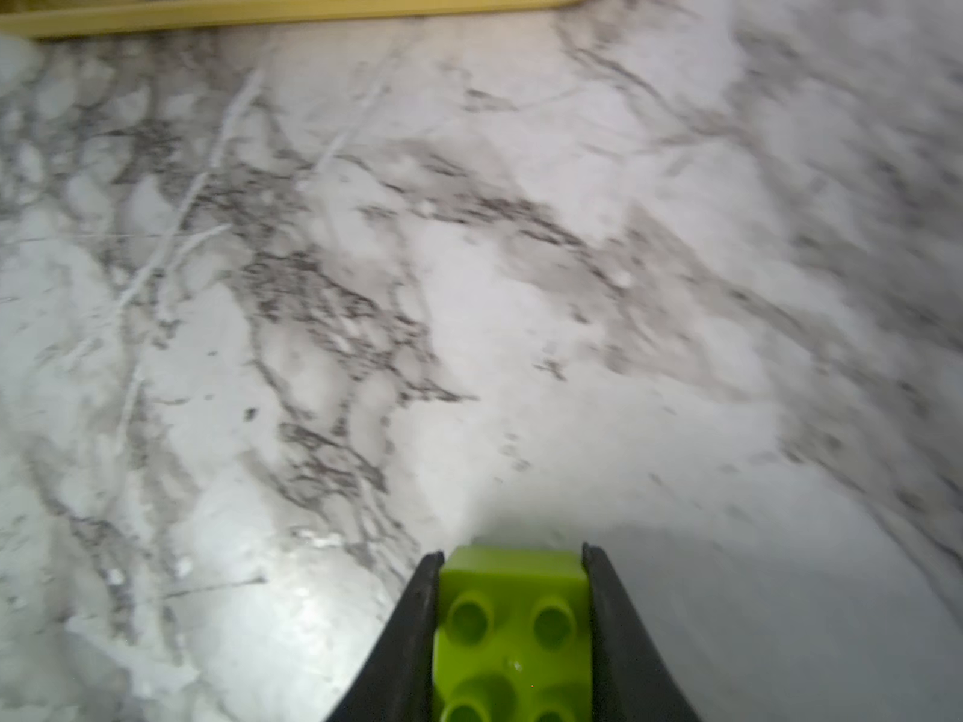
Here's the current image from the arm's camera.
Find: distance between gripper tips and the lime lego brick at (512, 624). 1.8 centimetres
